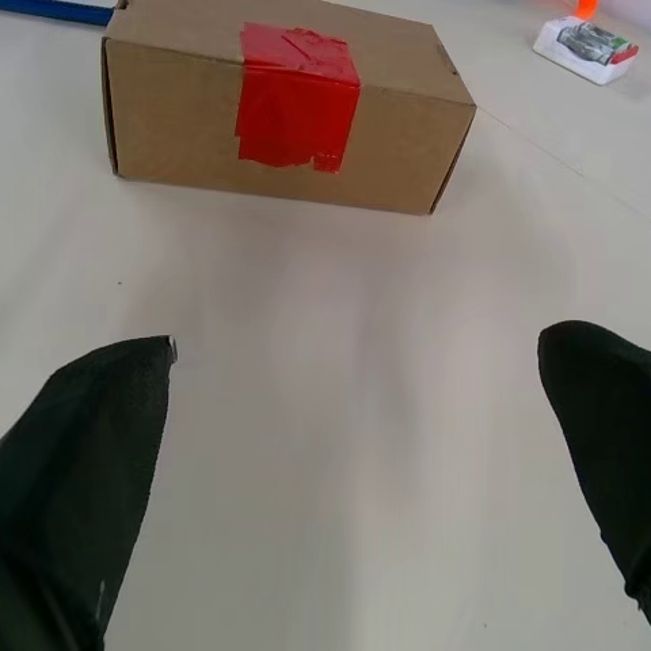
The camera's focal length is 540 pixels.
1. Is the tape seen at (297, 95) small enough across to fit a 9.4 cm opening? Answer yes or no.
Yes.
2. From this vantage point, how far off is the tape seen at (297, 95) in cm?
21.6 cm.
